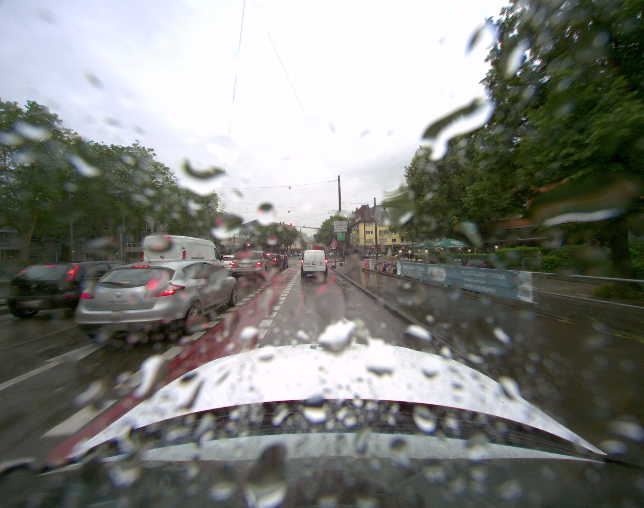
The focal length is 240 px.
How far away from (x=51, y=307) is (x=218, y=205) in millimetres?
63617

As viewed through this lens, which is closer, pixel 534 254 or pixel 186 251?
pixel 186 251

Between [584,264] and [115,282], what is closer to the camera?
[115,282]

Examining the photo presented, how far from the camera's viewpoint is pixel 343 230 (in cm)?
3247

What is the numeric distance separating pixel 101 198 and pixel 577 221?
57935 millimetres

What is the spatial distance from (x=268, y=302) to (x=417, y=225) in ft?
97.7

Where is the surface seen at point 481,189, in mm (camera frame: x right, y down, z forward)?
(7306, -2956, 11377)

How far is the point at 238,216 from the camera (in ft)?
113

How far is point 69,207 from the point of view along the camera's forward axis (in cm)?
4008

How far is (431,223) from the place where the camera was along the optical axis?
31393 mm

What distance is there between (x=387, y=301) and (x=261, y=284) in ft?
27.0

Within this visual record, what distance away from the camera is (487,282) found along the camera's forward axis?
6.78 metres

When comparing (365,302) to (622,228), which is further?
(622,228)

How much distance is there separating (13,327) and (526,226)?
38.8 meters

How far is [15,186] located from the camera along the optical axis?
2594cm

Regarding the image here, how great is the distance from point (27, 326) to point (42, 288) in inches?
33.8

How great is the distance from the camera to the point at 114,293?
3949 millimetres

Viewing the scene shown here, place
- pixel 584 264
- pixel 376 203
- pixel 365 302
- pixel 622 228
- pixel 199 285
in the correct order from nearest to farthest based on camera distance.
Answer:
pixel 199 285 → pixel 365 302 → pixel 622 228 → pixel 584 264 → pixel 376 203

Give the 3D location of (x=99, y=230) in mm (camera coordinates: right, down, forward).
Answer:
(-40010, -3936, 42402)

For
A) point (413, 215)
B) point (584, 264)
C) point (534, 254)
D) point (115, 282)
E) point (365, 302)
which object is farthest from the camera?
point (413, 215)

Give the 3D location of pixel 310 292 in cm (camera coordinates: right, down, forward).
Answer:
(-99, 243, 1479)

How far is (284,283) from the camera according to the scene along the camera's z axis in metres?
12.4

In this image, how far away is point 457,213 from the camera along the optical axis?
101 ft
